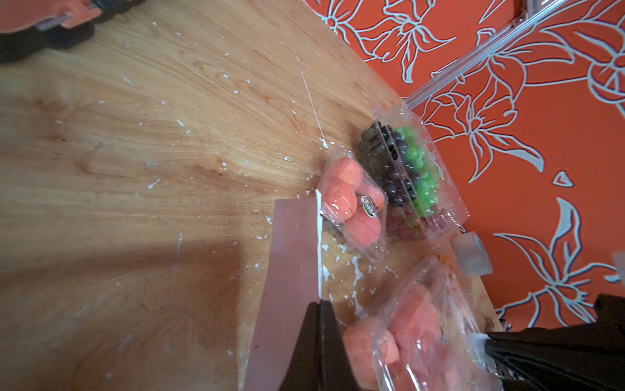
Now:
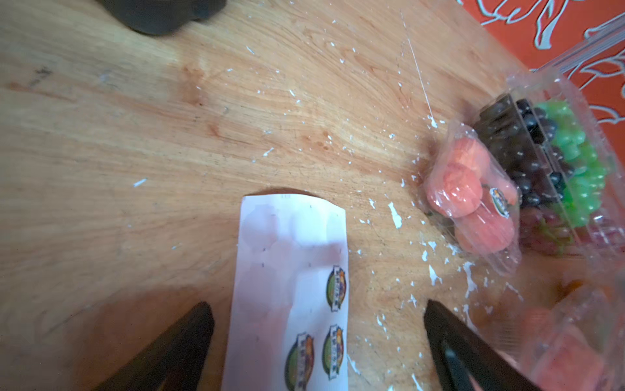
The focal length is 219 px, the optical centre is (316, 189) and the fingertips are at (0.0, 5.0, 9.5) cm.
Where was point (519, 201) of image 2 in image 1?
[386, 203]
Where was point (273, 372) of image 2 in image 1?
out of view
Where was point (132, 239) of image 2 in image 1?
out of view
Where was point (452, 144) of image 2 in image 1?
[333, 164]
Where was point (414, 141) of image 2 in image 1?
[308, 161]
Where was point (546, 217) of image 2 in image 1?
[406, 212]
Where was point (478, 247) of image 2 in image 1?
[357, 243]
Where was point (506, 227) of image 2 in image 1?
[374, 225]
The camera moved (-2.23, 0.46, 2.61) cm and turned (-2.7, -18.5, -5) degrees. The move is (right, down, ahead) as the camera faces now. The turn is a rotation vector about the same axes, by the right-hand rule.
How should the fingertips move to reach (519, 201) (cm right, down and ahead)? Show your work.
In image 1: (386, 203)
Lens distortion: small
Corrected for the turn = (386, 203) rotated by (2.7, 18.5, 5) degrees = (475, 205)
Parallax in x = 475 - 519 = -44 px
Pixels from centre = 475 - 316 = 159 px
Depth = (focal length · move right - pixels from centre · move ahead) / parallax = (219 · (-2.23) - 159 · 2.61) / (-44) = (-488.37 - 414.99) / (-44) = -903.36 / (-44) = 20.5 cm
Right of the camera = (x - centre x) · depth / focal length = (519 - 316) · 20.5 / 219 = 19.0 cm
Down from the camera = (y - centre y) · depth / focal length = (201 - 189) · 20.5 / 219 = 1.1 cm
Offset = (right, down, depth) - fingertips = (19.0, 1.1, 20.5) - (0.0, 5.0, 9.5) = (19.0, -3.9, 11.0) cm
Between the fingers? no
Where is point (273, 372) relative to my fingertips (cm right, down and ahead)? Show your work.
In image 1: out of view, so can't triangulate
Depth ≈ 9.2 cm
Right of the camera ≈ -1.8 cm
Down from the camera ≈ 7.3 cm
Offset = (right, down, depth) - fingertips = (-1.8, 7.3, 9.2) - (0.0, 5.0, 9.5) = (-1.8, 2.3, -0.3) cm
Between the fingers? no
